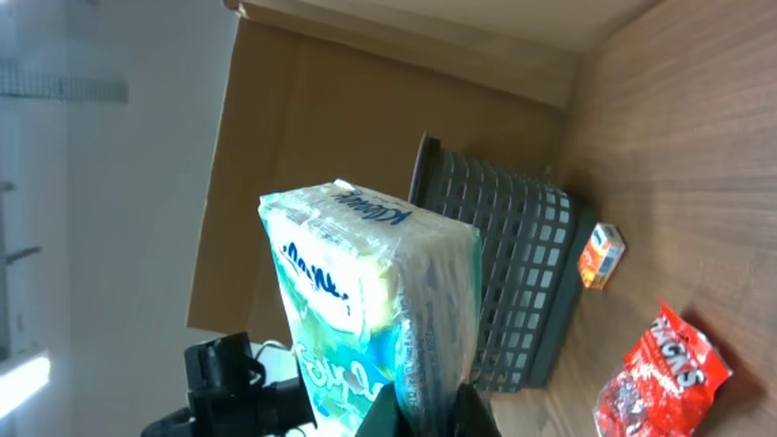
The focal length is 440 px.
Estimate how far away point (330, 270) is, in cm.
9.6
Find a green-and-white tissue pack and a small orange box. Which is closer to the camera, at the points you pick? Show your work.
Green-and-white tissue pack: pixel (377, 262), depth ≈ 8.1 cm
Small orange box: pixel (604, 249), depth ≈ 55.3 cm
Depths: 8.1 < 55.3
Answer: green-and-white tissue pack
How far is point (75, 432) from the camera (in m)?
2.352
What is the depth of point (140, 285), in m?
2.322
